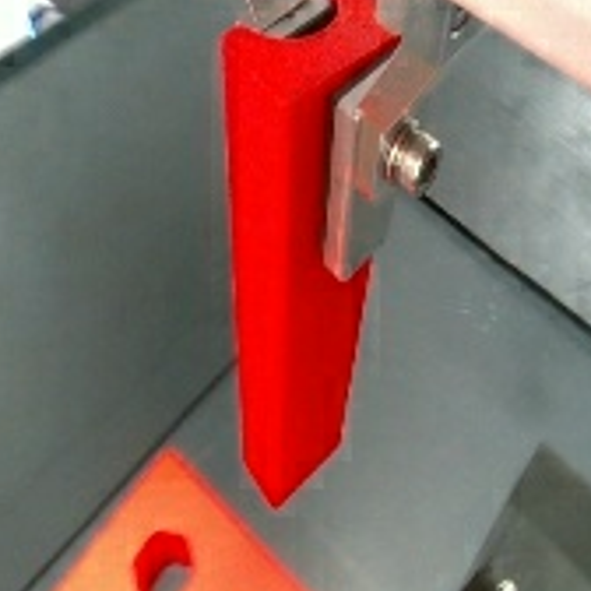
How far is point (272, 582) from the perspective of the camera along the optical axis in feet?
1.033

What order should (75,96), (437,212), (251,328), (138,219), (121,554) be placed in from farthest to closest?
1. (437,212)
2. (138,219)
3. (75,96)
4. (121,554)
5. (251,328)

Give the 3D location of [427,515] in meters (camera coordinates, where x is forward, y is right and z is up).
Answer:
(0.387, 0.093, -0.117)

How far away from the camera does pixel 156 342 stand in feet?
1.313

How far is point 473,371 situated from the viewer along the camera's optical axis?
444 mm

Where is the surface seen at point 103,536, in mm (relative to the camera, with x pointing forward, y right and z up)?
(325, -116, -109)

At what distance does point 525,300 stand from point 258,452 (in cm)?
34.3

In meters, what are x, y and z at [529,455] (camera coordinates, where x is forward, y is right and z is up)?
(0.411, 0.175, -0.090)

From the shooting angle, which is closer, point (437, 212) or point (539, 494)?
point (539, 494)

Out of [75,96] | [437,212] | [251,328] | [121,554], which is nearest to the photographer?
[251,328]

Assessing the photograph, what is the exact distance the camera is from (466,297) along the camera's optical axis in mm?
479

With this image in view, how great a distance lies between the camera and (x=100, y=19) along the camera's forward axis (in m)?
0.377

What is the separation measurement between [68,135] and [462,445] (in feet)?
1.066

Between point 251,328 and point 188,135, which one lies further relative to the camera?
point 188,135

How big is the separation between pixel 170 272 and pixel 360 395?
16.2 centimetres

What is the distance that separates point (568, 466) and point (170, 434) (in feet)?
0.974

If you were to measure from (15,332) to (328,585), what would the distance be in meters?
0.239

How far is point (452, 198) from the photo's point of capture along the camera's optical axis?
512mm

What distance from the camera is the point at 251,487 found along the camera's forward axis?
15.49 inches

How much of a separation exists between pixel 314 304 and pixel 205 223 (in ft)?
0.882

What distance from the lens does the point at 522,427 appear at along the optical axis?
42.1cm

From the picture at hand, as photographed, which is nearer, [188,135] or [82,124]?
[82,124]

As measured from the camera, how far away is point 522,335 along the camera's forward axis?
46.1 cm
